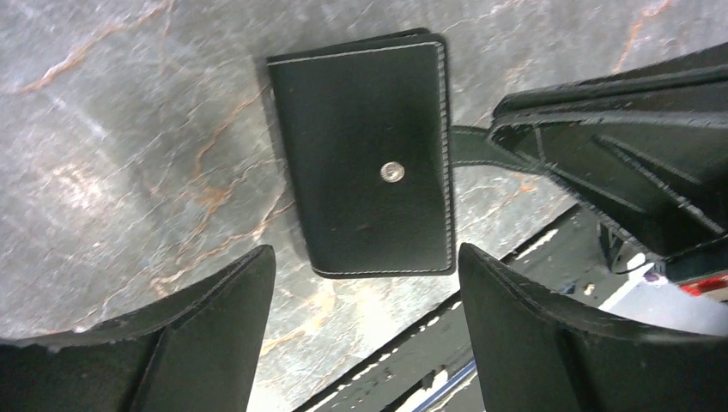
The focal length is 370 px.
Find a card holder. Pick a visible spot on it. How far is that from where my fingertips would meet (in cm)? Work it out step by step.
Where the fingertips would meet: at (364, 253), depth ≈ 14.9 cm
Card holder: at (360, 90), depth ≈ 14.9 cm
Forward = object depth − fingertip depth = 14.9 − 14.9 = 0.0 cm
Right of the fingertips ≈ -0.2 cm
Down from the fingertips ≈ -6.5 cm
Straight-line distance = √(forward² + right² + down²) = √(0.0² + (-0.2)² + (-6.5)²) = 6.5 cm
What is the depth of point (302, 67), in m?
0.148
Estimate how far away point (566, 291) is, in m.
0.317
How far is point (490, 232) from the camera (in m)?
0.260
